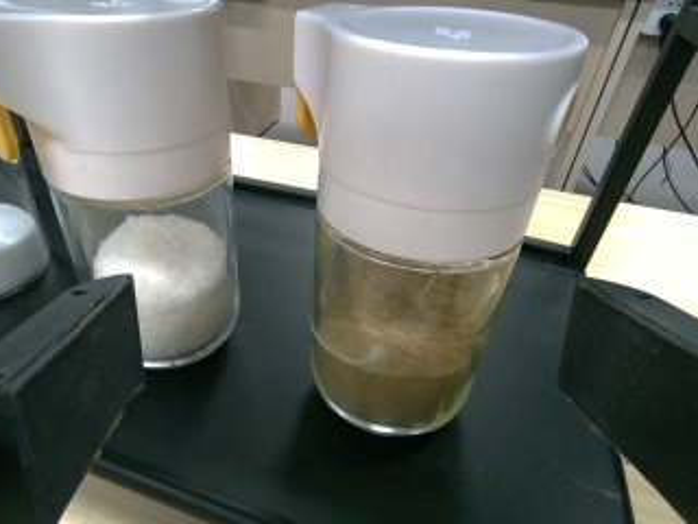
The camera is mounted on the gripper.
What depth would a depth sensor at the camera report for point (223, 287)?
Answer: 177 mm
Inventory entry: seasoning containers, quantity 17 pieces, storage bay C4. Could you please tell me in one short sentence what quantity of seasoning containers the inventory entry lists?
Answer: The entry lists 17 pieces.
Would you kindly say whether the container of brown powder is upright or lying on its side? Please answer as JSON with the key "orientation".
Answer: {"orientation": "upright"}
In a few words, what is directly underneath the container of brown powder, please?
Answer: A black tray-like surface
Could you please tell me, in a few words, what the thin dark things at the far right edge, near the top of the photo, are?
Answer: Black cables
